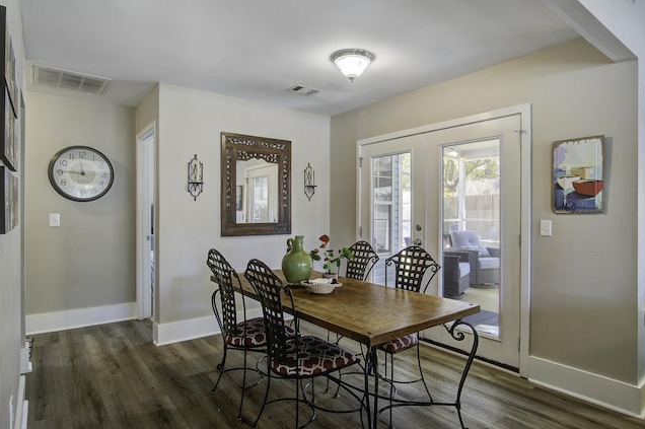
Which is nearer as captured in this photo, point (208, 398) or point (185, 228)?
point (208, 398)

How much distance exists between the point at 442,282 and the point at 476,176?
1.01 m

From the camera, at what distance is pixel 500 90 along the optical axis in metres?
3.12

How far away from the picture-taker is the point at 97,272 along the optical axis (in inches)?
168

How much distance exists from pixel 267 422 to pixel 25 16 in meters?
2.91

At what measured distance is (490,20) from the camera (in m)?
2.45

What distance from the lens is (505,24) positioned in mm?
2494

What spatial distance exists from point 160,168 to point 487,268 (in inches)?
121

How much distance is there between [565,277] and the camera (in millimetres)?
2734

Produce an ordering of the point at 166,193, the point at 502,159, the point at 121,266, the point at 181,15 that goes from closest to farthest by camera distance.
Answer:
the point at 181,15 < the point at 502,159 < the point at 166,193 < the point at 121,266

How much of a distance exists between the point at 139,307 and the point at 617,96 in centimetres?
479

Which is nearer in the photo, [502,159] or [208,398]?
[208,398]

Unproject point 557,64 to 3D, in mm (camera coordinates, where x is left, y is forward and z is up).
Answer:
(-1691, 2773, 1081)

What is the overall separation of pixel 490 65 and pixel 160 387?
355 cm

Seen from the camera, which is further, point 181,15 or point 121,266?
point 121,266

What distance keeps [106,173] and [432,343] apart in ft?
12.7

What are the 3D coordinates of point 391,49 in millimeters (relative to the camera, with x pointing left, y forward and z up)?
(-516, 2859, 1227)

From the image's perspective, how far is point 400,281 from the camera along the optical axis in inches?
117

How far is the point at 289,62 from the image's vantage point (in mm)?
3135

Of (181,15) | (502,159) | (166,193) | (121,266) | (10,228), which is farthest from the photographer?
(121,266)

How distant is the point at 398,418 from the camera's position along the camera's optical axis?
2352 mm

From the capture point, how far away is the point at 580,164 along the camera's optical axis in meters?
2.63

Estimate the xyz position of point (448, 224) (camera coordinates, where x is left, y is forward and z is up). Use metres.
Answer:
(-1.15, 3.51, -0.09)
